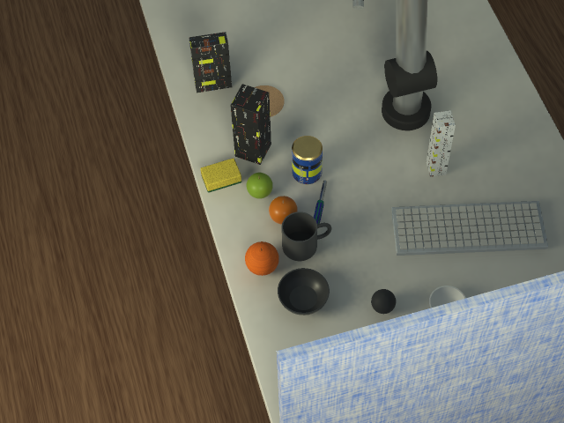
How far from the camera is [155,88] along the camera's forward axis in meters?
3.879

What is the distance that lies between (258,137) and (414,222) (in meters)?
0.427

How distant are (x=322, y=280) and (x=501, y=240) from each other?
0.441 m

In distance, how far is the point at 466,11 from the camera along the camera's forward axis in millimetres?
3021

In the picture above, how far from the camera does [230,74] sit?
2.845 metres

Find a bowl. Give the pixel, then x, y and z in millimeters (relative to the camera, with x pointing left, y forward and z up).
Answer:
(303, 291), at (-50, 2557, -185)

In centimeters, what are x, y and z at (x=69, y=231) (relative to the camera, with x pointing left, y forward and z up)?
(68.8, 356.6, -6.4)

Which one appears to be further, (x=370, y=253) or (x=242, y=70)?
(x=242, y=70)

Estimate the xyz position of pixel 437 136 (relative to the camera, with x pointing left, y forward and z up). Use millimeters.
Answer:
(-364, 2586, 177)

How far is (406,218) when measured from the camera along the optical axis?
2.643 m

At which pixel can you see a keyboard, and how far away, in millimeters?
[469,228], 2629 millimeters

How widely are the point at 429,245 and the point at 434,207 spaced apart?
0.110 m

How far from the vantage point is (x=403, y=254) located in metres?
2.602

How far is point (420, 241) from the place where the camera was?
261.2cm

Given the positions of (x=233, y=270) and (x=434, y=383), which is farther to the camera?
(x=233, y=270)

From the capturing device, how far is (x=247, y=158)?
275.4 centimetres

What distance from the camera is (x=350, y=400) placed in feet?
6.742

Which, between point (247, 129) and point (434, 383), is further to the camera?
point (247, 129)

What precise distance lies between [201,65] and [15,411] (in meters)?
1.200
